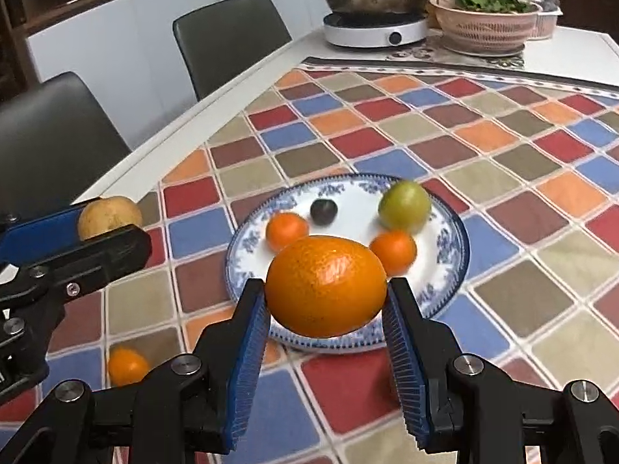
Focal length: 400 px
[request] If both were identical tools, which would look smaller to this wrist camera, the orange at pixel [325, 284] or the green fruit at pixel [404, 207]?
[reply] the green fruit
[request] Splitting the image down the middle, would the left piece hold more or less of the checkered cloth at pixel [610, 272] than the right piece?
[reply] less
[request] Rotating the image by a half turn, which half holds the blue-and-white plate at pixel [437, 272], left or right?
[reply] left
